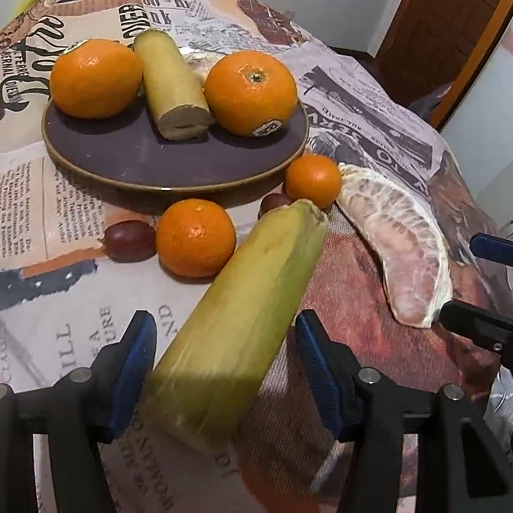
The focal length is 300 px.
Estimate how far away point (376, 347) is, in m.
0.13
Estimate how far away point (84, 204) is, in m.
0.15
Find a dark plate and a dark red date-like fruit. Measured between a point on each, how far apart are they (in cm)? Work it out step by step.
Dark plate: at (122, 150), depth ≈ 17.9 cm
Dark red date-like fruit: at (130, 241), depth ≈ 13.6 cm
Offset in the image plane ≈ 6.2 cm
Depth offset = 17.9 − 13.6 = 4.3 cm
Total distance = √(offset in the image plane² + depth offset²) = √(6.2² + 4.3²) = 7.5 cm
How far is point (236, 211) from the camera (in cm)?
16.7
